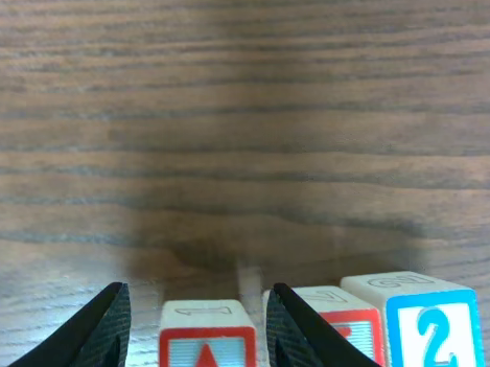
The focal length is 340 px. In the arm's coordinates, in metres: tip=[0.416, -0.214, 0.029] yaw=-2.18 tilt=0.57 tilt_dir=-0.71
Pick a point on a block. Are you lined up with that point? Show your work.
Block: pixel (208, 330)
Where the gripper would land: (187, 279)
Error right in the picture ~ 0.005 m
Error up in the picture ~ -0.010 m
Picture right, in the arm's axes = (cos(yaw), sin(yaw)) = (cos(-2.18), sin(-2.18)) = (-0.572, -0.820)
Picture up, in the arm's axes = (-sin(yaw), cos(yaw)) = (0.820, -0.572)
Move = error right * picture right + error up * picture up = 0.005 * (-0.572, -0.820) + (-0.010) * (0.820, -0.572) = (-0.011, 0.002) m
Goal = tip + move = (0.416, -0.214) + (-0.011, 0.002) = (0.405, -0.212) m
Length of the move = sqrt((-0.011)**2 + 0.002**2) = 0.011 m
Lined up (within 0.02 m)? 0.011 < 0.02, so yes
